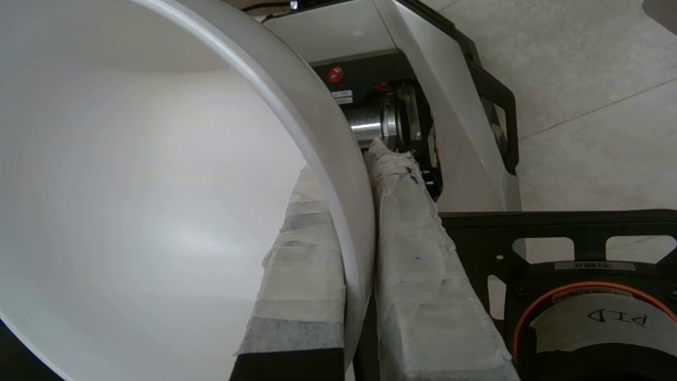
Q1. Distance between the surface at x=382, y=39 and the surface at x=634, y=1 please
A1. It's about 49.0 centimetres.

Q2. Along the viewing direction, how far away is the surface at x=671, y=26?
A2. 72.7 centimetres, roughly.

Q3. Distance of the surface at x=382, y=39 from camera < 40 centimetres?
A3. no

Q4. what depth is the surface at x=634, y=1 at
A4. The camera is 90.8 centimetres from the surface at x=634, y=1.

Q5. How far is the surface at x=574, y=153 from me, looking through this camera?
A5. Close to 107.9 centimetres.

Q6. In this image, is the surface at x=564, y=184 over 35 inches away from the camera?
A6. yes

